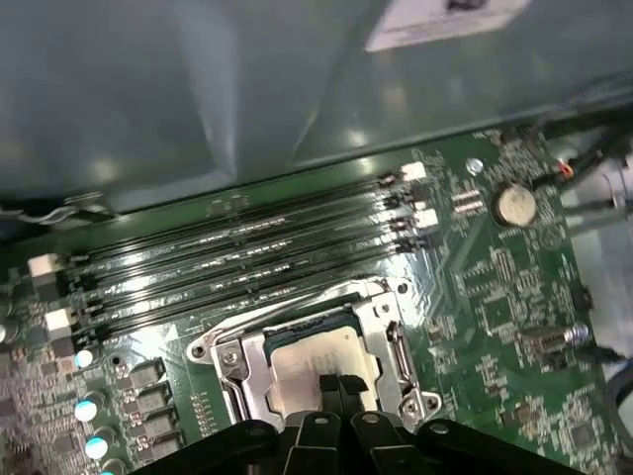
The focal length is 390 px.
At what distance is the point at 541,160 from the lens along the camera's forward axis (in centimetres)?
19.7

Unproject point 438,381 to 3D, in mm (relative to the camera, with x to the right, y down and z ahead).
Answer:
(58, 66, 184)

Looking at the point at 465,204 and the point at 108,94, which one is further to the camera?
the point at 465,204

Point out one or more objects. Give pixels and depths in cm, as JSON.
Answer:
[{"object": "silver cpu cover", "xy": [242, 361], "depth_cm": 16.3}]

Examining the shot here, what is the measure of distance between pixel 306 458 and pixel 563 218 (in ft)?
0.593

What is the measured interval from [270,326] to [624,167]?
0.727ft

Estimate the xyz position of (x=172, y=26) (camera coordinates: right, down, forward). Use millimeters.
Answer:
(-20, -30, 54)

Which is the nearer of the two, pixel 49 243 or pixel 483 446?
pixel 483 446

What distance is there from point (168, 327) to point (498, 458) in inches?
4.98

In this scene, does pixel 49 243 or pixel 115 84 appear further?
pixel 49 243

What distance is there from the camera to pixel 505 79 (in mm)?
122

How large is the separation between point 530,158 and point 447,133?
0.162ft

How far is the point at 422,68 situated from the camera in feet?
0.303

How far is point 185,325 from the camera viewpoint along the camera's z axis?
0.535 ft

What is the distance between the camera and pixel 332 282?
0.175 meters

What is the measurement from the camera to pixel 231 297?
0.166 m

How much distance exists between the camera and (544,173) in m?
0.189

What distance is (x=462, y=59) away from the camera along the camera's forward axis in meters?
0.093
